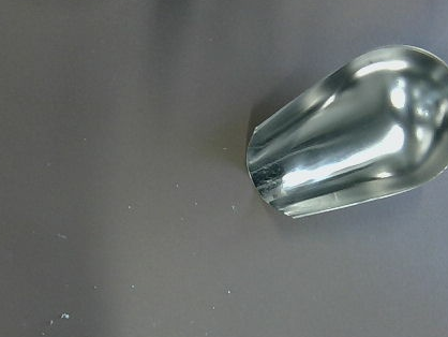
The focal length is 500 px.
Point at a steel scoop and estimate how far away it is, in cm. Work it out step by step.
Position in the image: (357, 131)
Opposite edges: (382, 47), (441, 171)
Size in the image = √((441 - 382)² + (171 - 47)²) = 137 px
True size ≈ 9.3 cm
Depth = focal length · true size / size in the image = 500 · 9.3 / 137 = 33.9 cm
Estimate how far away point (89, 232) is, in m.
0.356
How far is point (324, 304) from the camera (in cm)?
37.7
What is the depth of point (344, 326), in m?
0.379
